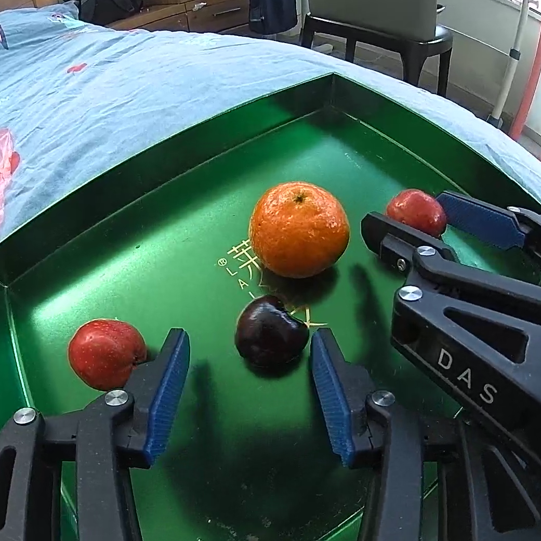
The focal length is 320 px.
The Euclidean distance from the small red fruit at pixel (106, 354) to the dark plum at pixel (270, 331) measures 6.5 cm.
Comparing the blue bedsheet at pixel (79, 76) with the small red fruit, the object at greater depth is the blue bedsheet.
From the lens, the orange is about 12.8 cm away.
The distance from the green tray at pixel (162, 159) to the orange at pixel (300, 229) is 11.1 cm.
